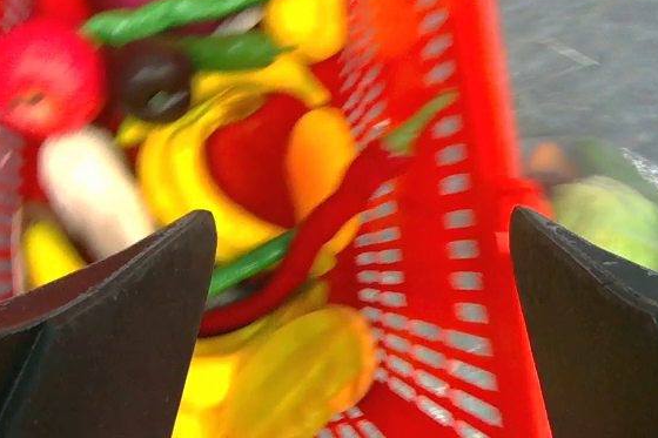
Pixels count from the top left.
Prompt: Does aligning the hand with the long green pepper located at (119, 26) involve moving right?
Response: no

Prompt: Does aligning the hand with the food located at (42, 86) involve moving right?
Response: no

Prompt: Does aligning the hand with the red chili located at (382, 161) involve moving right?
Response: yes

Prompt: How far ahead of the fingertips is the red chili located at (382, 161), measured along the gripper's pointing direction? No need to be exact. Write numbers in words.
Response: ten centimetres

Prompt: What's the forward offset of the food located at (42, 86) from the fingertips along the tool axis? No need to be exact. Write numbers in words.
Response: sixteen centimetres

Prompt: Along the approach direction, how far is the long green pepper located at (119, 26) past the fingertips? No need to be exact. Write numbers in words.
Response: twenty-four centimetres

